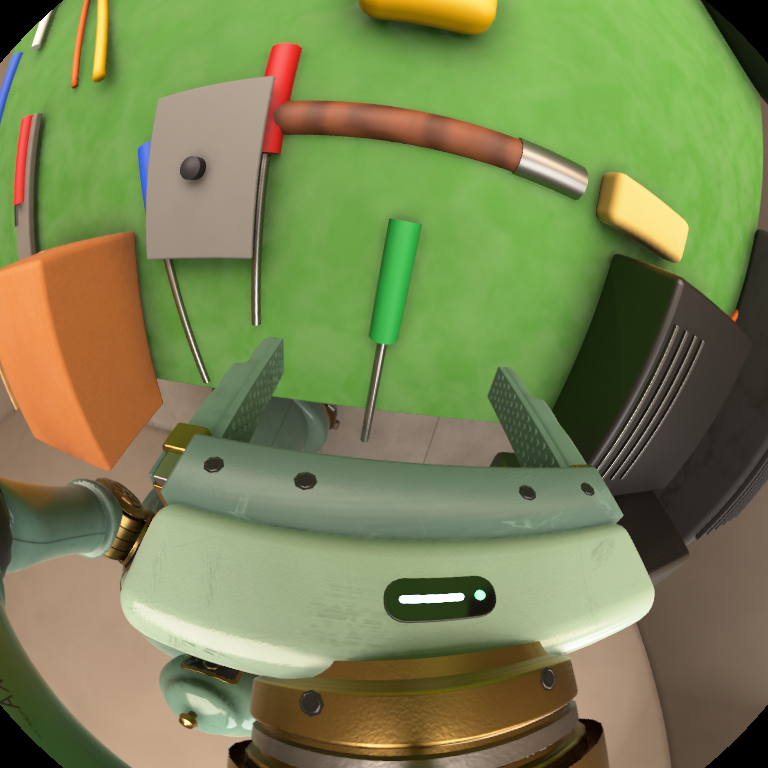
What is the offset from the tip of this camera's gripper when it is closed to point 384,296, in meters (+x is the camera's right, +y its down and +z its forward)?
(-0.004, -0.067, 0.097)

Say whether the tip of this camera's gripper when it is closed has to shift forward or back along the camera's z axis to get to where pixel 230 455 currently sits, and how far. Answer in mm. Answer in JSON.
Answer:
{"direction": "back", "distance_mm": 93}

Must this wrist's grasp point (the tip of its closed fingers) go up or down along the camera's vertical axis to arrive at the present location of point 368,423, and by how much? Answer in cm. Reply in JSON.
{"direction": "down", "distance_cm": 5.2}

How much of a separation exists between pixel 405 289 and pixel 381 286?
21 mm

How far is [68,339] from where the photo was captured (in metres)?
0.15

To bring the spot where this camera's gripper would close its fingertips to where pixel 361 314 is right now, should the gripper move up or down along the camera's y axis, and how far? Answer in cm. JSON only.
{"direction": "up", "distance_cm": 5.6}

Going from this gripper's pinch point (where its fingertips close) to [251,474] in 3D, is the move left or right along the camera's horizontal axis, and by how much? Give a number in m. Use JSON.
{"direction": "left", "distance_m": 0.032}

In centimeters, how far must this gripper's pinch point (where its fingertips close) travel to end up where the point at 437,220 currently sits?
15.4

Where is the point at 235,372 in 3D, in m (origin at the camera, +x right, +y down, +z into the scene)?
(-0.058, -0.005, 0.109)

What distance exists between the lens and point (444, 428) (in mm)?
1334

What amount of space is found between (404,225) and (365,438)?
0.23 meters

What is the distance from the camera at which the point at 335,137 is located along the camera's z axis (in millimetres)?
185

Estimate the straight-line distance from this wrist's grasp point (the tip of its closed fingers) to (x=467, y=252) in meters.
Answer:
0.15

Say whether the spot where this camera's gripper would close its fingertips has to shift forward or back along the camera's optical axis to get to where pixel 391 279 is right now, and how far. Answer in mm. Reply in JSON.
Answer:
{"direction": "forward", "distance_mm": 88}

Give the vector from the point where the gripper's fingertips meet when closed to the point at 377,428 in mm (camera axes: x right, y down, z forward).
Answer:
(-33, 205, 1175)

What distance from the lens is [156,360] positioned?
0.29 meters

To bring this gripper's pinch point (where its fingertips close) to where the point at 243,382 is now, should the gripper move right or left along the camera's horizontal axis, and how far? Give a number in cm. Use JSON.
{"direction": "left", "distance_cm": 5.7}

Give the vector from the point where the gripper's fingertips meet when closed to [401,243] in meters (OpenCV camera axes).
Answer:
(0.010, -0.105, 0.072)

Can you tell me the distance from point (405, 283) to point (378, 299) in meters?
0.03

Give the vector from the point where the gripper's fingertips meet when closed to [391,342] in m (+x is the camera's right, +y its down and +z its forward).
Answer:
(0.003, -0.030, 0.121)
